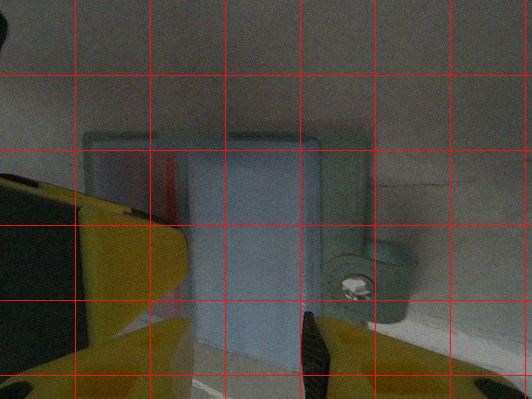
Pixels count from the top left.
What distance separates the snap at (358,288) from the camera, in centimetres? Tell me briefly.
Roughly 15.6 centimeters.
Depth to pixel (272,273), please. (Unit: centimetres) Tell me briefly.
Around 17.2 centimeters.
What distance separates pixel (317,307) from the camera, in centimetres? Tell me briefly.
Somewhere near 16.5 centimeters.
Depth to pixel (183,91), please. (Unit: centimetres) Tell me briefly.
18.7 centimeters, roughly.
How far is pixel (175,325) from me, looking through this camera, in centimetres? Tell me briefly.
Roughly 8.4 centimeters.
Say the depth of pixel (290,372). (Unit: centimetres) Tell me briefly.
The depth is 18.7 centimeters.
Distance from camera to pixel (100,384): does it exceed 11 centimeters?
nope
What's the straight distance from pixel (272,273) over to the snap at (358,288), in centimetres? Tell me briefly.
Just about 3.6 centimeters.
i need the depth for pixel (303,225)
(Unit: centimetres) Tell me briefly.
Pixel (303,225) sits about 16.1 centimeters away.
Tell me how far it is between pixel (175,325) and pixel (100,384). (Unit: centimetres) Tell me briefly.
Roughly 1.9 centimeters.
